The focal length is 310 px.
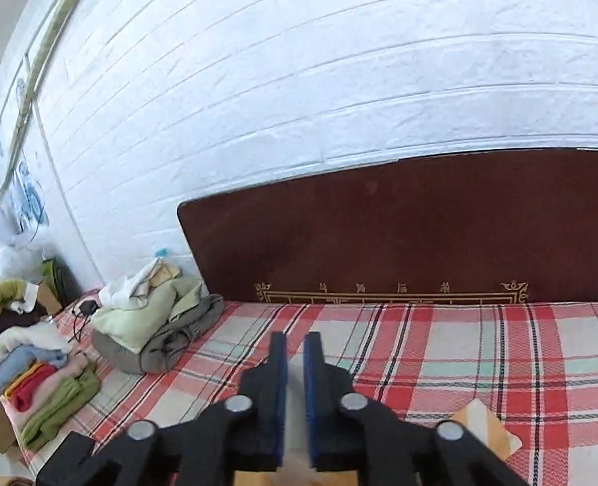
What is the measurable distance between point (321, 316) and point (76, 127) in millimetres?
889

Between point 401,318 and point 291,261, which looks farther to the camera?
point 291,261

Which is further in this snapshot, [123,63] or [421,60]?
[123,63]

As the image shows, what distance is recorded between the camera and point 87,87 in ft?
2.103

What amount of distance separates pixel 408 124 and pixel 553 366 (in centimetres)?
38.1

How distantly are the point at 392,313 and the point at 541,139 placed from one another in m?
0.359

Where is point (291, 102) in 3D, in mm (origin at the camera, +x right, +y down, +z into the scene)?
(-11, -224, 466)

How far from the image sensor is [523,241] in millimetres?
369

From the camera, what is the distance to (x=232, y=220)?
0.603 meters

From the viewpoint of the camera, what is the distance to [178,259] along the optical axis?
0.764 meters

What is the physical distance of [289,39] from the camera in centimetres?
41.6

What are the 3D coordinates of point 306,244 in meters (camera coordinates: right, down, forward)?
(0.014, 0.002, 0.548)

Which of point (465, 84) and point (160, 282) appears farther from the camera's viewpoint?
point (160, 282)

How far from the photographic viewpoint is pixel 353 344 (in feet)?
1.470

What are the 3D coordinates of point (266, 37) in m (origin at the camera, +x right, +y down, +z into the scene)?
(-0.051, -0.334, 0.428)

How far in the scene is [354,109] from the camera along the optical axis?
1.417 feet

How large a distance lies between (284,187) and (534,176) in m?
0.388

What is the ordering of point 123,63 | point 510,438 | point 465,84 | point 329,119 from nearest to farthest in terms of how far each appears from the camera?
point 510,438 < point 465,84 < point 329,119 < point 123,63

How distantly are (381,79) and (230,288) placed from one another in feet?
1.738

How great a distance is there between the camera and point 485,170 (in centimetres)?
36.1

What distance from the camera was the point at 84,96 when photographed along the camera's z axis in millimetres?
659

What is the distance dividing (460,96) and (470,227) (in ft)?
0.617

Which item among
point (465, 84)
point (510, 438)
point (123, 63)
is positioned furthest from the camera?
point (123, 63)
